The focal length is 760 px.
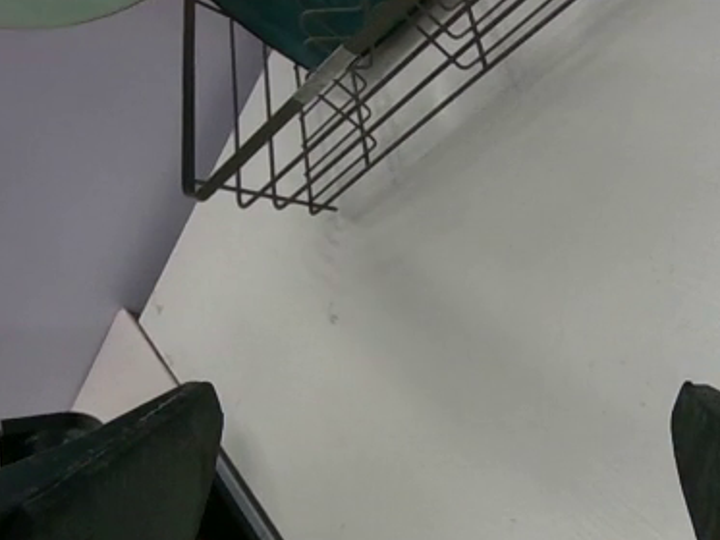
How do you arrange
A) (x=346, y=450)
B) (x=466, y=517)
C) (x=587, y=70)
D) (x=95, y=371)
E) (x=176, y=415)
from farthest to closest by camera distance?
(x=95, y=371) → (x=346, y=450) → (x=587, y=70) → (x=466, y=517) → (x=176, y=415)

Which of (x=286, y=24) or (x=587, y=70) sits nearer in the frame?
(x=587, y=70)

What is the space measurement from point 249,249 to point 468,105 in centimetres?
24.4

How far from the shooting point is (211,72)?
0.760 metres

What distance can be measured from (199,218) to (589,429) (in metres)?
0.489

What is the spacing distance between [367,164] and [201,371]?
0.793 feet

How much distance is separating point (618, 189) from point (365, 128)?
9.32 inches

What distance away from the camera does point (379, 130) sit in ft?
1.849

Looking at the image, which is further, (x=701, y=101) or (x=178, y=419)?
(x=701, y=101)

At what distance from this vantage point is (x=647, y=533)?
0.315 m

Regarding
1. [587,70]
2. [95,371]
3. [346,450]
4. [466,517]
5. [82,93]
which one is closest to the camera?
[466,517]

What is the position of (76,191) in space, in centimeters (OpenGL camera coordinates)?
(-26.6, 7.3, -75.0)

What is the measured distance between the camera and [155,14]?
28.44 inches

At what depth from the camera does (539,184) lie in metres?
0.428

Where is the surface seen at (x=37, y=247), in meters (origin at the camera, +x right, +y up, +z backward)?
(-0.302, 0.020, -0.752)

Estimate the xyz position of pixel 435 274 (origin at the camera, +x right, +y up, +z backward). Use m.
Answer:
(0.047, -0.003, -0.470)

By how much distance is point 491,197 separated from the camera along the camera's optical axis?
17.86 inches

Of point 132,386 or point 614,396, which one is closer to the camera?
point 614,396

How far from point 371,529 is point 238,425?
17.5cm

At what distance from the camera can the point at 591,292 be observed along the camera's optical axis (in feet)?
1.236

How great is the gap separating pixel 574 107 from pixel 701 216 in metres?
0.114

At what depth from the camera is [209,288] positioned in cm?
68.6

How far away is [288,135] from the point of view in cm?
66.0
